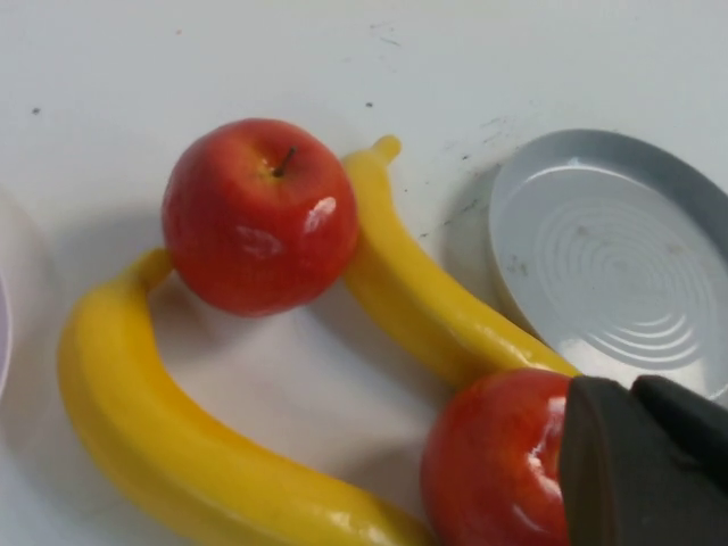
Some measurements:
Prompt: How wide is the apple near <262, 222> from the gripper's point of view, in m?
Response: ~0.078 meters

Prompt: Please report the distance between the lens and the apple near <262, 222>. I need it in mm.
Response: ~256 millimeters

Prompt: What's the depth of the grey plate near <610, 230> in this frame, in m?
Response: ~0.392 meters

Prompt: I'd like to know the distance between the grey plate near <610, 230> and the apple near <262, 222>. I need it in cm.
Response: ~22.5 centimeters

